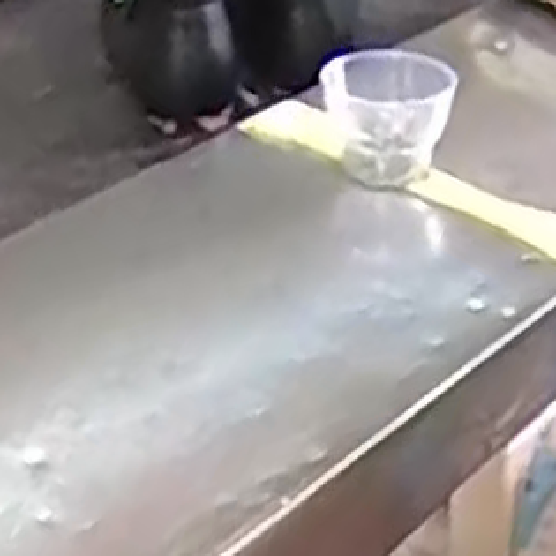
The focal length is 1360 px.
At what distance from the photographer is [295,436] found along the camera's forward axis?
20.35 inches

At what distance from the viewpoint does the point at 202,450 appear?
516 mm

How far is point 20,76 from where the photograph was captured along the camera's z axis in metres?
0.87

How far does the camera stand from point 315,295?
1.950 feet

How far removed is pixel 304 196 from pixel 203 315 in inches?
4.40

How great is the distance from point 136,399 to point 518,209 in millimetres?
210

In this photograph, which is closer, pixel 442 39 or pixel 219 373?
pixel 219 373

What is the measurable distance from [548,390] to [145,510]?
0.19 m

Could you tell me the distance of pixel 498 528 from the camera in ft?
3.08

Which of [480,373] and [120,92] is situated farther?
[120,92]

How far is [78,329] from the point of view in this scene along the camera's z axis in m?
0.57

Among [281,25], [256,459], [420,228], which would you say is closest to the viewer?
[256,459]

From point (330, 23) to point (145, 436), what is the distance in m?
0.38

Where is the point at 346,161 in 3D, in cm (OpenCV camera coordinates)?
(3.4, -5.8, 67.1)

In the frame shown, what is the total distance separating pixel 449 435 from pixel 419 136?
0.18 m

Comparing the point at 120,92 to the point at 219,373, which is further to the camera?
the point at 120,92

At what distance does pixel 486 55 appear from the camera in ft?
2.77

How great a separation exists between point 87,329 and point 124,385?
0.04 metres

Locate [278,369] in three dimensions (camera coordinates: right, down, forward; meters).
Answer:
(0.000, 0.037, 0.552)

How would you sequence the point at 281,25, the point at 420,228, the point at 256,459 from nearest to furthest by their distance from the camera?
1. the point at 256,459
2. the point at 420,228
3. the point at 281,25

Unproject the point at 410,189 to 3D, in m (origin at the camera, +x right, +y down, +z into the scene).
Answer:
(0.064, -0.043, 0.653)

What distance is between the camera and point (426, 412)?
20.53 inches

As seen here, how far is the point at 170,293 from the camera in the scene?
589 mm
